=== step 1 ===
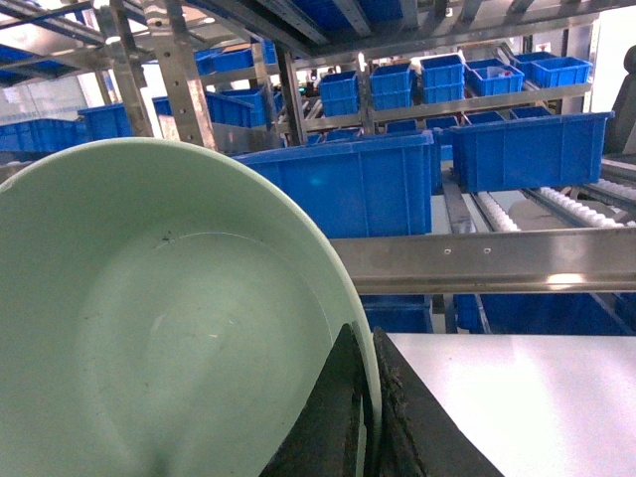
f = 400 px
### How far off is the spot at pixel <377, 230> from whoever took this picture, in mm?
659 mm

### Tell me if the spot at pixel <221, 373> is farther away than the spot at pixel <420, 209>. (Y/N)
N

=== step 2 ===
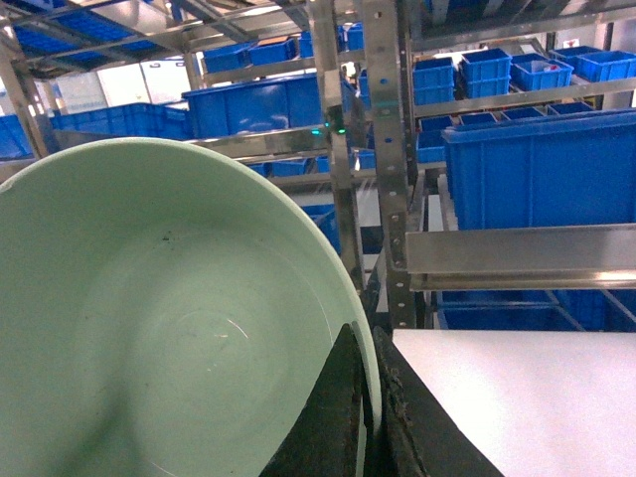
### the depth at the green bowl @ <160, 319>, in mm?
134 mm

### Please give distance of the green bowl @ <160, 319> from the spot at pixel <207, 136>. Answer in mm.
1149 mm

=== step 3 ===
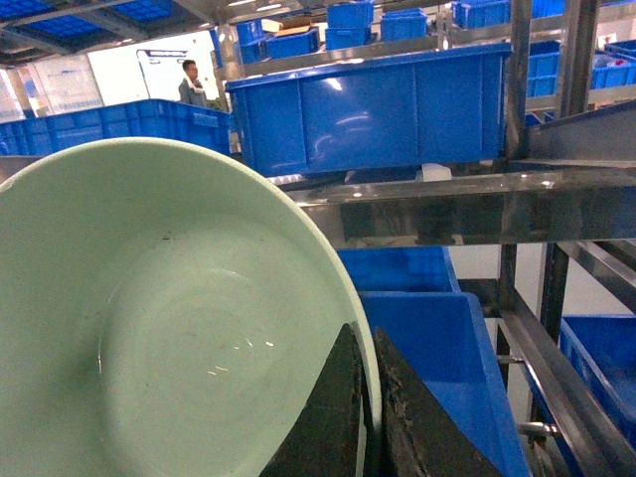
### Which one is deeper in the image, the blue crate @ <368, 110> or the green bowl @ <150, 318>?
The blue crate

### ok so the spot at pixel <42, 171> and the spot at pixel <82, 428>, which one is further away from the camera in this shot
The spot at pixel <82, 428>

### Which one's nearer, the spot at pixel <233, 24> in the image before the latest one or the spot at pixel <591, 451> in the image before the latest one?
The spot at pixel <591, 451> in the image before the latest one

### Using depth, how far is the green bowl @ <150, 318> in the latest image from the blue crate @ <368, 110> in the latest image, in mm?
621 mm

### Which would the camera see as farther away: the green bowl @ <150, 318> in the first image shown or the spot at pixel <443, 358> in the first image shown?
The spot at pixel <443, 358> in the first image shown

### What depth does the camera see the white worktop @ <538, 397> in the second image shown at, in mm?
556 mm

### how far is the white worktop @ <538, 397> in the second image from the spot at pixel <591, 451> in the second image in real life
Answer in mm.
89 mm

